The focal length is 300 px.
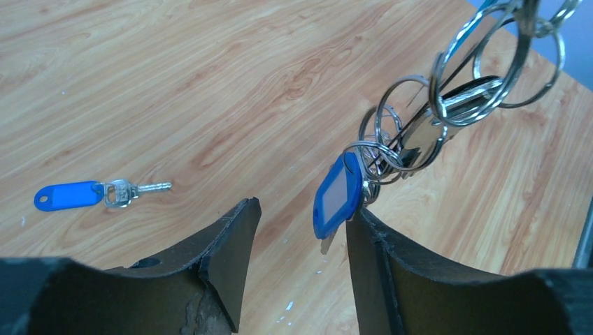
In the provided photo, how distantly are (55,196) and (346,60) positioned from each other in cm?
34.2

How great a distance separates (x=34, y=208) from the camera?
0.24 meters

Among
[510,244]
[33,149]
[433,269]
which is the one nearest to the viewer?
[433,269]

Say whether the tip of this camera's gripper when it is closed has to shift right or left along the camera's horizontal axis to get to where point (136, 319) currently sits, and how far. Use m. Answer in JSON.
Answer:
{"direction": "left", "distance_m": 0.024}

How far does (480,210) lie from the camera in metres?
0.34

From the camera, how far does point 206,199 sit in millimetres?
273

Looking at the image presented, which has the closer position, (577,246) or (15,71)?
(15,71)

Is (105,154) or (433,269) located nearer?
(433,269)

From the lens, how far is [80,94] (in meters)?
0.29

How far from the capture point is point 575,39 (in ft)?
1.71

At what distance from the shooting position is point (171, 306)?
0.05m

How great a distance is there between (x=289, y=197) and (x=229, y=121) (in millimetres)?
102

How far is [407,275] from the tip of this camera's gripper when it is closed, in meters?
0.09

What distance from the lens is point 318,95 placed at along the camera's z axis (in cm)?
35.7

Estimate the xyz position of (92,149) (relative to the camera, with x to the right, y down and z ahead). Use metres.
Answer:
(-0.188, -0.019, 0.269)

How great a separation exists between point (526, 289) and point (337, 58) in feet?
1.29

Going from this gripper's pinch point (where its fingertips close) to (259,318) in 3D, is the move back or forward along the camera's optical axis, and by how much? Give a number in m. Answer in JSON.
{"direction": "forward", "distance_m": 0.091}

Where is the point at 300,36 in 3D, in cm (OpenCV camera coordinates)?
(-0.2, -17.5, 39.5)

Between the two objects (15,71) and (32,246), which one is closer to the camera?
(32,246)

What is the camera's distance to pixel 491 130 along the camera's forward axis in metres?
0.40

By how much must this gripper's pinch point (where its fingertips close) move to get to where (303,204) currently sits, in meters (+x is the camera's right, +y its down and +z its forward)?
(0.003, 0.016, 0.142)

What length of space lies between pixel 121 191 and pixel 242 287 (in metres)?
0.19

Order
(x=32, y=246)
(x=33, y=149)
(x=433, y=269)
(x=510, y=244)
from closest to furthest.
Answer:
(x=433, y=269) → (x=32, y=246) → (x=33, y=149) → (x=510, y=244)

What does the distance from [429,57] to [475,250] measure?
10.99 inches

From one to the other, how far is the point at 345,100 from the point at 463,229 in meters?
0.20

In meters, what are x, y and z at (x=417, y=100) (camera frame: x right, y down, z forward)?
(0.151, -0.092, 0.392)

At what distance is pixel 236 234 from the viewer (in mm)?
99
